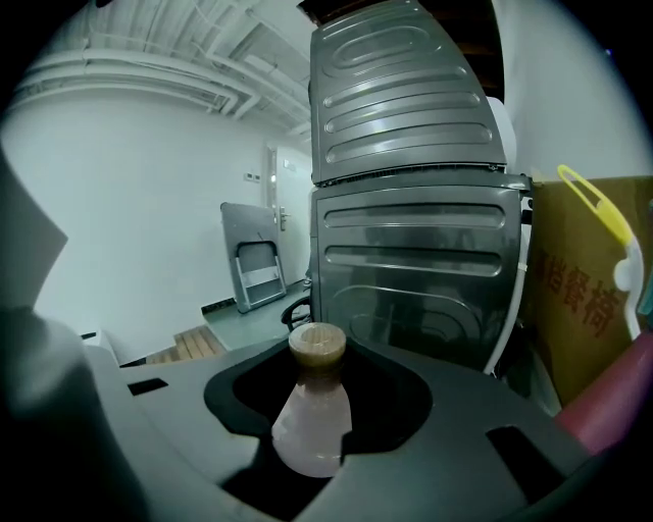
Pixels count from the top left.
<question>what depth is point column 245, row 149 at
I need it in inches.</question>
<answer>60.3in</answer>
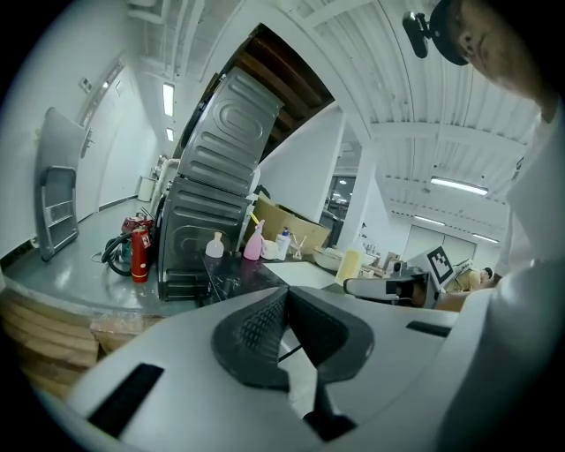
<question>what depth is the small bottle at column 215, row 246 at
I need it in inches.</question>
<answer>21.6in</answer>
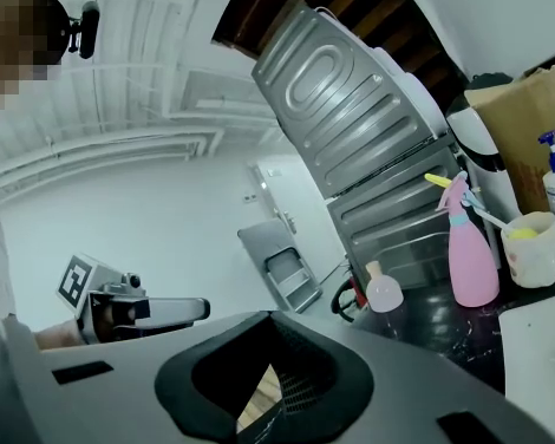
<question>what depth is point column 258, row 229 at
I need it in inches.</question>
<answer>81.1in</answer>
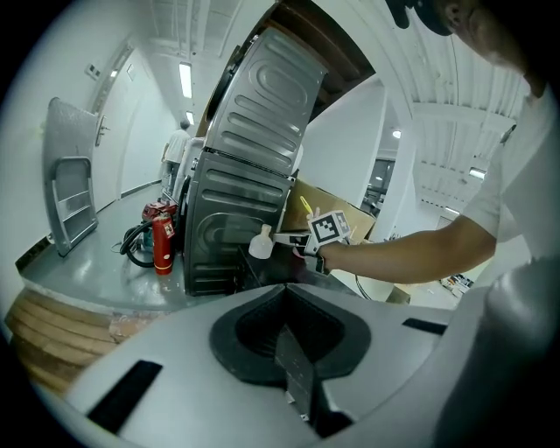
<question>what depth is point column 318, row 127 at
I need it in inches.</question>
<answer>66.5in</answer>
